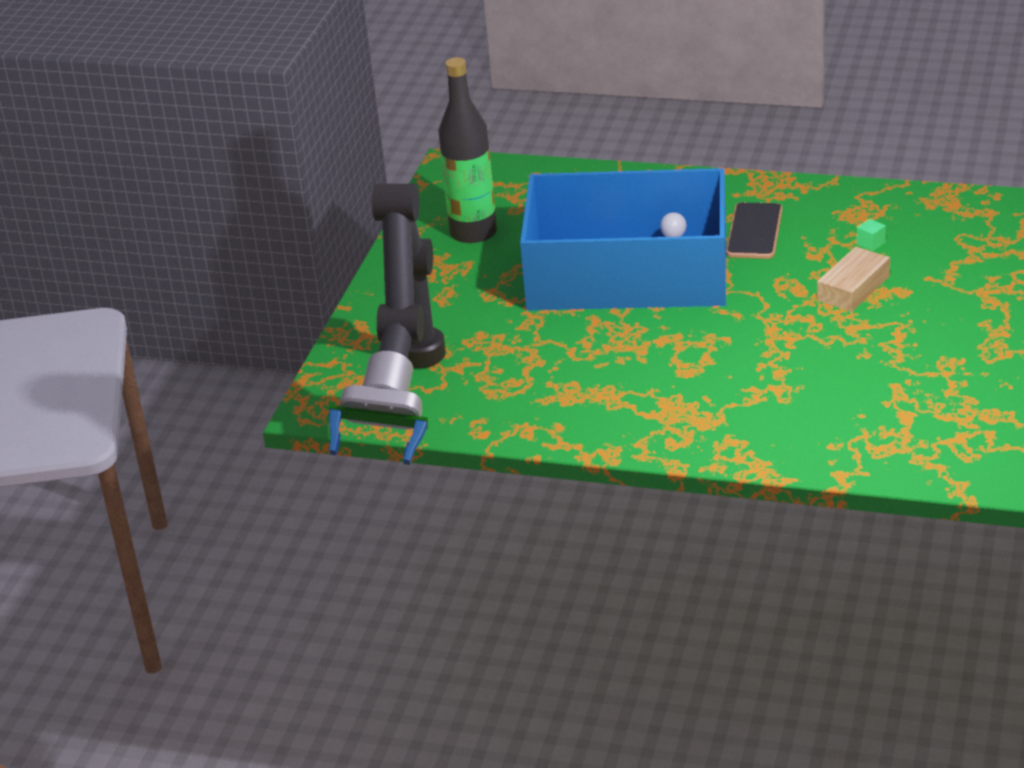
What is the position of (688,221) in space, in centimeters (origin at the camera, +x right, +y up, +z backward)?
(27.5, 25.4, -341.4)

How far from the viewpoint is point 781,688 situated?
3489 millimetres

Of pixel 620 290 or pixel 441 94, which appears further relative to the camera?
pixel 441 94

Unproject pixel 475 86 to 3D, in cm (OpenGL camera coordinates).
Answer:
(-8.7, 71.0, -522.2)

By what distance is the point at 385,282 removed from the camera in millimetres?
3002

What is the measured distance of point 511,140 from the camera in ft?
16.391

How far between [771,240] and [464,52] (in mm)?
2129

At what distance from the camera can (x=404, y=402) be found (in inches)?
113.87

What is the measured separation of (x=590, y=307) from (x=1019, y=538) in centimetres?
95.1

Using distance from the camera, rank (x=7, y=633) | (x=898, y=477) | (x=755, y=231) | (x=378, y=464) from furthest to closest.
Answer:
(x=378, y=464) > (x=7, y=633) > (x=755, y=231) > (x=898, y=477)

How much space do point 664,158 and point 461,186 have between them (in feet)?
5.040

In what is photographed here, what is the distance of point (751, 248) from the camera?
337.7 cm

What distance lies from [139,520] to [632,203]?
1161 millimetres

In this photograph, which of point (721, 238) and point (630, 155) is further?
point (630, 155)

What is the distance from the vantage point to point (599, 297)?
3.278 metres

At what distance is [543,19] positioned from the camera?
16.584 feet

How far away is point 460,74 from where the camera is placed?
130.79 inches
